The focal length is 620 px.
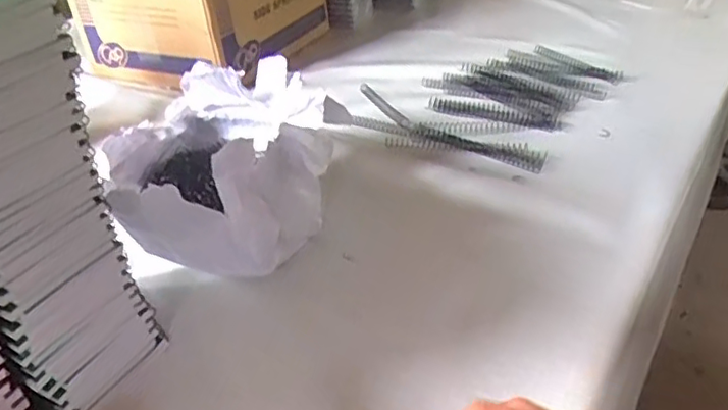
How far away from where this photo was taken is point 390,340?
19.23 inches

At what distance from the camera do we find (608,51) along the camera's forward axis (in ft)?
3.107

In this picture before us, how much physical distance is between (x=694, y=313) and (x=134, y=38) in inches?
53.50

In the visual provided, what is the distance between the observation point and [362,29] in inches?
43.81

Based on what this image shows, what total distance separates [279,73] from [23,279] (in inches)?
13.29

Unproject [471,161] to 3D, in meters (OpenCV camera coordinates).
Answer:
(0.117, -0.047, 0.675)

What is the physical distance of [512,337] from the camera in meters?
0.465

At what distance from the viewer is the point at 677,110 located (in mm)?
982

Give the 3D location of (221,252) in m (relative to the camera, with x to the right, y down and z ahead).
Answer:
(-0.117, 0.039, 0.512)

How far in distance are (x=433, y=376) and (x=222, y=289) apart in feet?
0.690

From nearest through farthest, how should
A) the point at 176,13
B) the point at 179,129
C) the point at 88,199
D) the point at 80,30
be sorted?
the point at 88,199 < the point at 179,129 < the point at 176,13 < the point at 80,30

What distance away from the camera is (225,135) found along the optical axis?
666 millimetres

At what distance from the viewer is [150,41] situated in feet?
2.924

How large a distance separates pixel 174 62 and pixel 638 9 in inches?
30.02

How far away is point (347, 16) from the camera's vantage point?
1.072m

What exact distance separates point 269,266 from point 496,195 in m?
0.241

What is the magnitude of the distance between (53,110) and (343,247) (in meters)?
0.287

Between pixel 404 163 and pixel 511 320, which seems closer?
pixel 511 320

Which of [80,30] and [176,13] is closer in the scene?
[176,13]

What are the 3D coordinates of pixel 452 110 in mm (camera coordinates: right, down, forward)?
(113, -121, 797)

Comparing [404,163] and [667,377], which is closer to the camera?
[404,163]

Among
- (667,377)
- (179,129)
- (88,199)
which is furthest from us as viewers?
(667,377)

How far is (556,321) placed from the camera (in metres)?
0.471
